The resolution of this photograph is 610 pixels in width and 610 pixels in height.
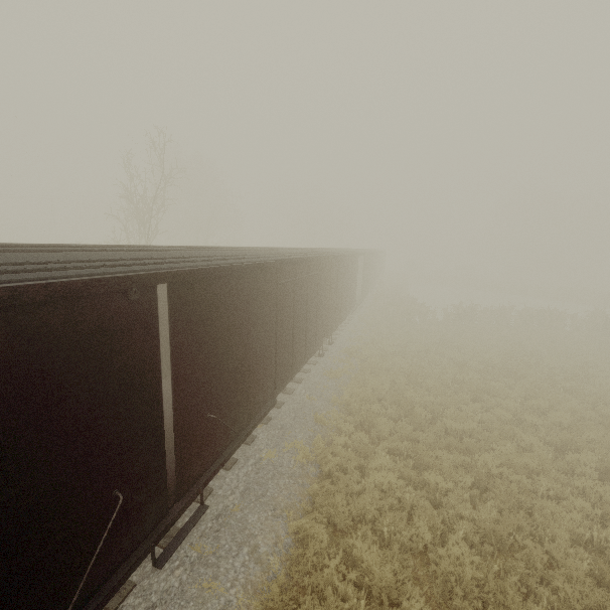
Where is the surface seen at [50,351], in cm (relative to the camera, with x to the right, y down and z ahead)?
(-229, 42, 286)

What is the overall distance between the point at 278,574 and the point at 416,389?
8.71m

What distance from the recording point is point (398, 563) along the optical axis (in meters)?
5.45

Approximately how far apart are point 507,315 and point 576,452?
18053mm

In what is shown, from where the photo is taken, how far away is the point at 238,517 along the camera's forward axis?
630 centimetres

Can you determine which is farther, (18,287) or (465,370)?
(465,370)

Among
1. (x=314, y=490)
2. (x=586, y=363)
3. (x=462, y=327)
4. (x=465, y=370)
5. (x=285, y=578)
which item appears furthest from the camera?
(x=462, y=327)

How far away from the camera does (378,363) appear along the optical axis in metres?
15.3

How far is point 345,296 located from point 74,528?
15500mm

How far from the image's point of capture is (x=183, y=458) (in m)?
4.87

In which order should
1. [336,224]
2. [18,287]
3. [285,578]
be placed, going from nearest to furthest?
[18,287]
[285,578]
[336,224]

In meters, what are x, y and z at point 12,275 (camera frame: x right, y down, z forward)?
(-2.44, -0.25, 2.65)

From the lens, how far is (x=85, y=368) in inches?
125

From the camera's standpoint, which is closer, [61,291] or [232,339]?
[61,291]

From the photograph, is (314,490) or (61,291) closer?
(61,291)

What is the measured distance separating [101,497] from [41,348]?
6.17ft

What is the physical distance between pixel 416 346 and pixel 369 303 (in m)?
13.0

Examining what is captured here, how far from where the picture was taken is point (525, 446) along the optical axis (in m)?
9.42

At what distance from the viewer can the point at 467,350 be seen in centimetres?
1793

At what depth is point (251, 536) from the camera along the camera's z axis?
5926 millimetres

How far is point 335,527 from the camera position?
6.78 meters
